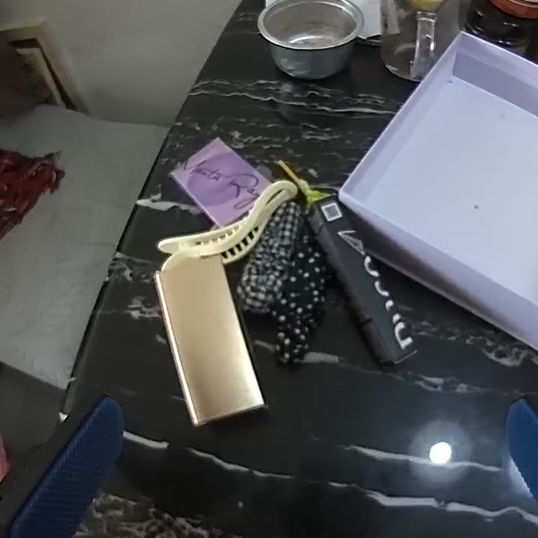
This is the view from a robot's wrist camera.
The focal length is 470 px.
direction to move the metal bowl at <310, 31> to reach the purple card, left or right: left
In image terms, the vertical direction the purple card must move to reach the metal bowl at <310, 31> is up.
